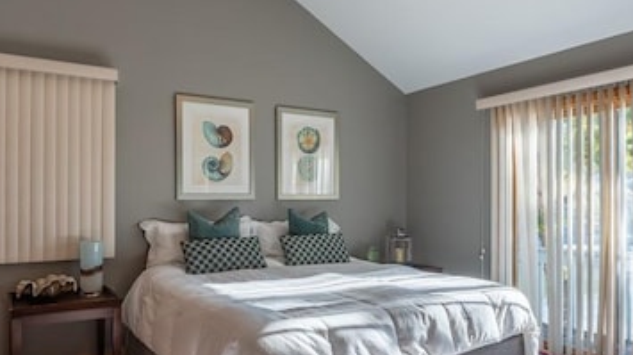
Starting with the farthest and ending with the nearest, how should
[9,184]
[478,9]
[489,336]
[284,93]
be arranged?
[284,93]
[478,9]
[9,184]
[489,336]

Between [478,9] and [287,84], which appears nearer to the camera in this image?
[478,9]

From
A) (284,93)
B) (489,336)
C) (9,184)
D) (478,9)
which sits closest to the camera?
(489,336)

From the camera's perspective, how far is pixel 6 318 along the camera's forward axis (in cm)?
344

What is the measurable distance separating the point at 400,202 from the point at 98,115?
3.26 metres

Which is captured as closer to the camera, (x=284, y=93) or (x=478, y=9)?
(x=478, y=9)

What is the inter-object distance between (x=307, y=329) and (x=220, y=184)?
235 centimetres

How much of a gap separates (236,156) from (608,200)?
303 cm

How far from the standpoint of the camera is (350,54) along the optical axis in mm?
5254

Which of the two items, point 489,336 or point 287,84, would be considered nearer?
point 489,336

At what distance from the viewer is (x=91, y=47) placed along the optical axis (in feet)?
12.6

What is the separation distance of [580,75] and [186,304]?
339cm

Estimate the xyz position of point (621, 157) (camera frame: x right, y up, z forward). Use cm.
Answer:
(224, 14, 361)

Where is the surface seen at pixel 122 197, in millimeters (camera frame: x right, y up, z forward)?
(-1556, -162, 3902)

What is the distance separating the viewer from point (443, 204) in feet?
16.8

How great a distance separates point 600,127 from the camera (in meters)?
3.76

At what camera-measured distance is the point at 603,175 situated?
3.71 meters

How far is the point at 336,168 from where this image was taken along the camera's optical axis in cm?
504

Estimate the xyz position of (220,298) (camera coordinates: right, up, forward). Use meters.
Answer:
(-0.52, -0.66, 2.63)

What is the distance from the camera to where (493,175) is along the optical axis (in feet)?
14.9

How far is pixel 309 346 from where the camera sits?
2.15m

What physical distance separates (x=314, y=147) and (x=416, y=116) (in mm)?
1329

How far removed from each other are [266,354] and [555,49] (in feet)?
11.4
